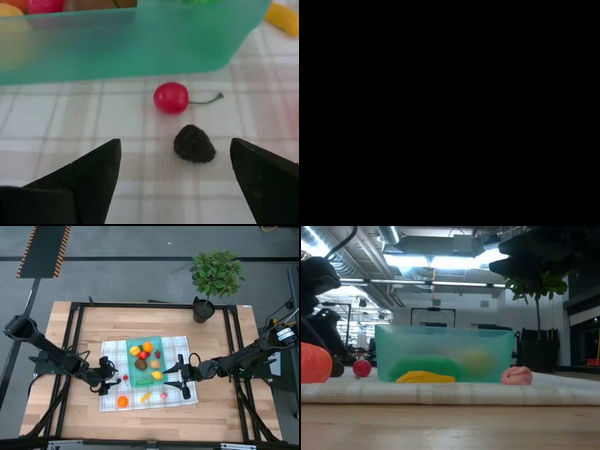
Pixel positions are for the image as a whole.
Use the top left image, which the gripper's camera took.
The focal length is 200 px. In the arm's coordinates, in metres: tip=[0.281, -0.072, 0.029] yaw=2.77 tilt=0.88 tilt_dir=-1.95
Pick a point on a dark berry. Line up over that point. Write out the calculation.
Dark berry: pixel (194, 143)
Going straight down, the gripper lands at: (167, 165)
Error right in the picture: about 0.017 m
Error up in the picture: about 0.011 m
Picture right, in the arm's axes = (cos(yaw), sin(yaw)) = (cos(2.77), sin(2.77)) = (-0.932, 0.363)
Picture up, in the arm's axes = (-sin(yaw), cos(yaw)) = (-0.363, -0.932)
Move = error right * picture right + error up * picture up = 0.017 * (-0.932, 0.363) + 0.011 * (-0.363, -0.932) = (-0.020, -0.004) m
New position = tip + move = (0.281, -0.072) + (-0.020, -0.004) = (0.261, -0.076) m
Length of the move = sqrt((-0.020)^2 + (-0.004)^2) = 0.02040 m
Already lined up (within 0.02 m)? 0.02040 >= 0.02, so no
